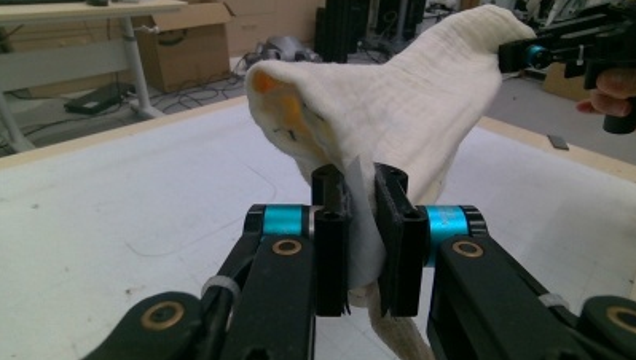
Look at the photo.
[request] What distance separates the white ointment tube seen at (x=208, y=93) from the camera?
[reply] I don't see the white ointment tube anywhere in the frame.
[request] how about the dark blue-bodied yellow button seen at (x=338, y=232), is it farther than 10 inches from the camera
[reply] I can't tell, because I don't see any dark blue-bodied yellow button.
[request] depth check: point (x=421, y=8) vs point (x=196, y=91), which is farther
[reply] Point (x=421, y=8)
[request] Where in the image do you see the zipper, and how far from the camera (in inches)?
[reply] I can't find the zipper in this picture.
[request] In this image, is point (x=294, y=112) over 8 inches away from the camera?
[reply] No
